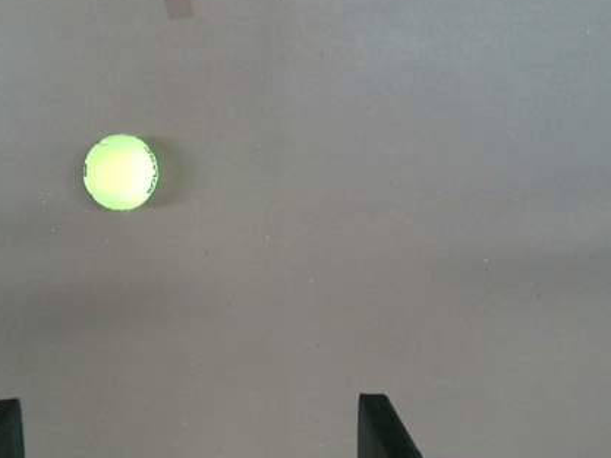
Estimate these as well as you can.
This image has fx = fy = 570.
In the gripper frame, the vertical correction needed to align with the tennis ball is 54mm up.
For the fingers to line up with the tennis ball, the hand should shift 89mm to the left.
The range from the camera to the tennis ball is 507mm.
